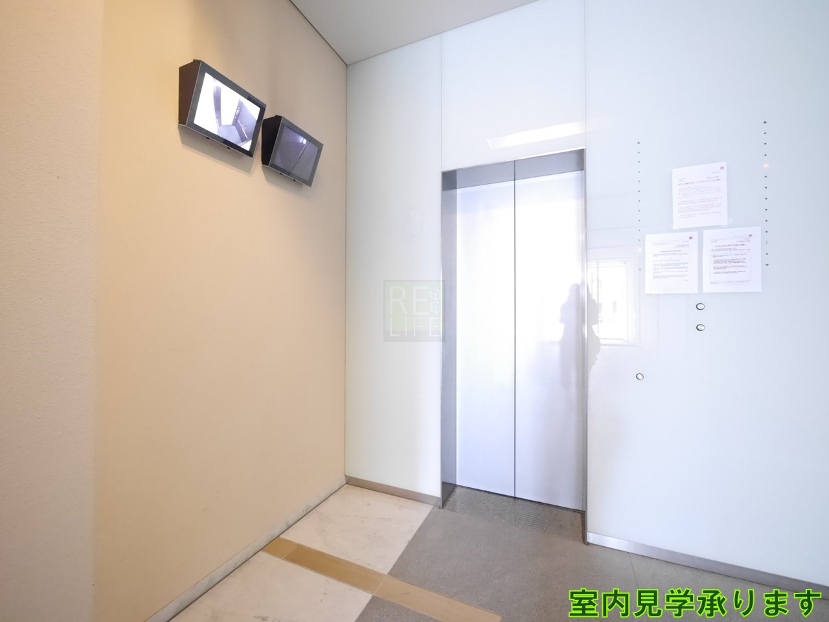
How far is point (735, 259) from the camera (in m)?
1.55
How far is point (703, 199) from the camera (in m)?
1.60
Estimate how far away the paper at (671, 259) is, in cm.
164.4
